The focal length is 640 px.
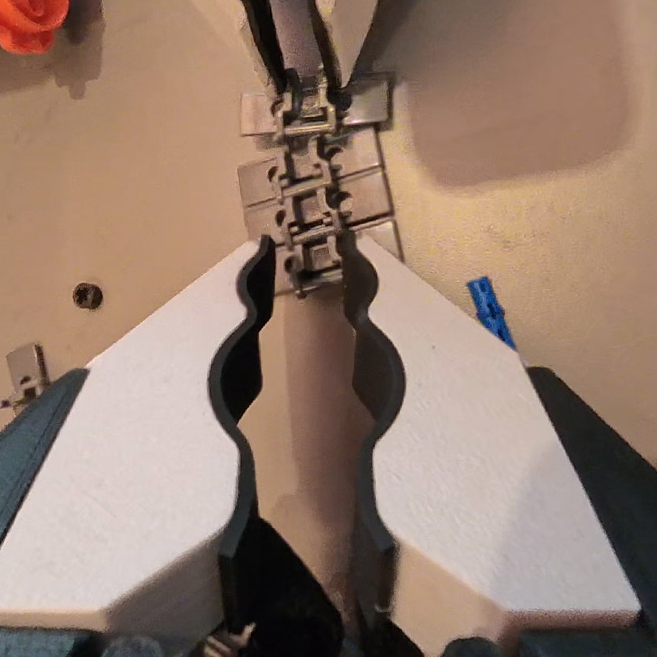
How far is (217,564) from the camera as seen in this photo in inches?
2.74

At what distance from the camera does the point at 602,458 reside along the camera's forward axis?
81 mm

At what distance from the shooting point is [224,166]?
0.563ft

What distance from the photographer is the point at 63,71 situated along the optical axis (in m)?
0.190

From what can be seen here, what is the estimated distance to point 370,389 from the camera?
0.356ft

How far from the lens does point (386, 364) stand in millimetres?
98

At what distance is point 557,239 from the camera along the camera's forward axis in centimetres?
14.5

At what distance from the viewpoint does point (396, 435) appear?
0.276ft
